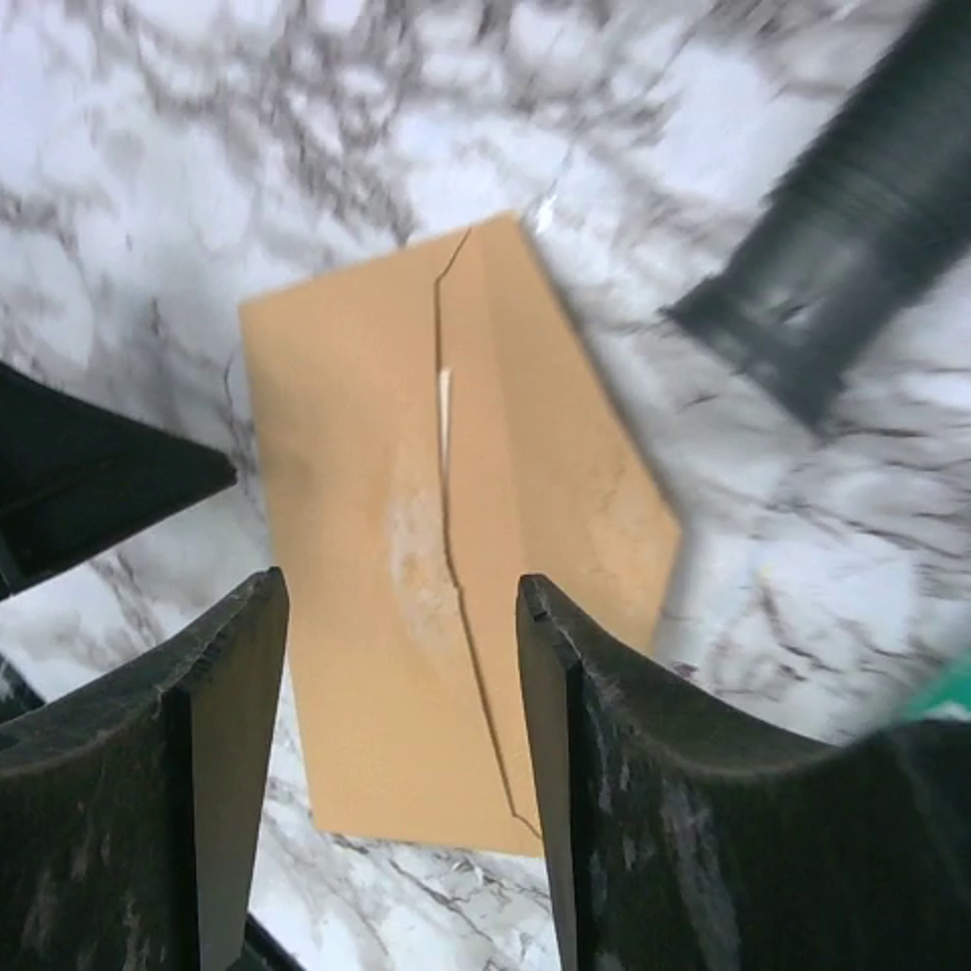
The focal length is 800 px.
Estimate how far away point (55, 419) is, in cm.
24.0
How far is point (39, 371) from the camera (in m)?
0.400
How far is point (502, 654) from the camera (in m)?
0.278
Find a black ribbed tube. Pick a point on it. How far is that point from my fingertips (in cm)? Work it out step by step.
Where the fingertips would meet: at (397, 595), depth ≈ 14.9 cm
Black ribbed tube: at (945, 132), depth ≈ 16.8 cm
Forward = object depth - fingertip depth = 16.8 - 14.9 = 1.9 cm
Right of the fingertips ≈ 11.6 cm
Down from the fingertips ≈ -9.6 cm
Total distance = sqrt(forward^2 + right^2 + down^2) = sqrt(1.9^2 + 11.6^2 + (-9.6)^2) = 15.2 cm
